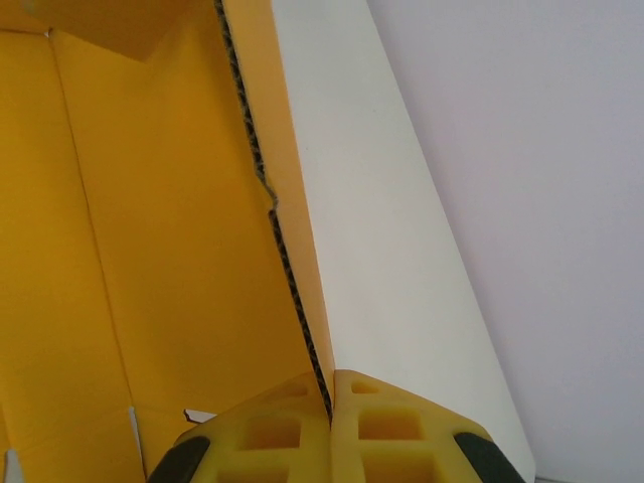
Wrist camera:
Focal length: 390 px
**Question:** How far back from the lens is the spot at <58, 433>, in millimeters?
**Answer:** Approx. 131 millimeters

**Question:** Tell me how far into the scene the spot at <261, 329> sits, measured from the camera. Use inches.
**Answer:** Approx. 4.4 inches

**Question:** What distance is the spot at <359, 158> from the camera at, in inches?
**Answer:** Approx. 13.8 inches

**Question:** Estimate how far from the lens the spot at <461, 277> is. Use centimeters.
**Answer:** Approx. 48.9 centimeters

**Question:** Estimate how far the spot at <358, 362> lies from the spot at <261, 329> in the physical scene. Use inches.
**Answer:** Approx. 7.7 inches

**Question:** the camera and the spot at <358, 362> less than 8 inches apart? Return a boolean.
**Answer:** False

